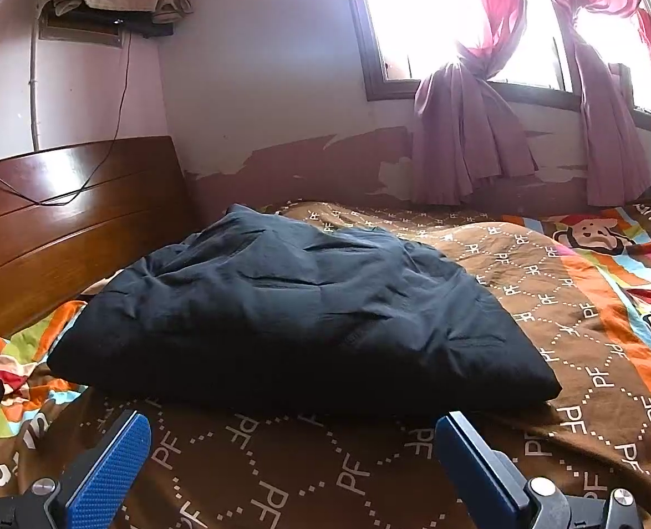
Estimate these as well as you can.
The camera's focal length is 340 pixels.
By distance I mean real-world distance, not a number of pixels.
Distance from pixel <501, 127> to pixel <466, 177>?
26 centimetres
What's the depth to pixel <501, 127>?
106 centimetres
Camera distance of pixel <206, 249>?
39 centimetres
Pixel <93, 80> — depth?
93 centimetres
How far would I have to move to get from pixel <146, 194> to pixel <90, 499> in a straight line?
130 centimetres
Could you check which is nearer to the camera, pixel <239, 483> or pixel <90, 499>?
Pixel <90, 499>
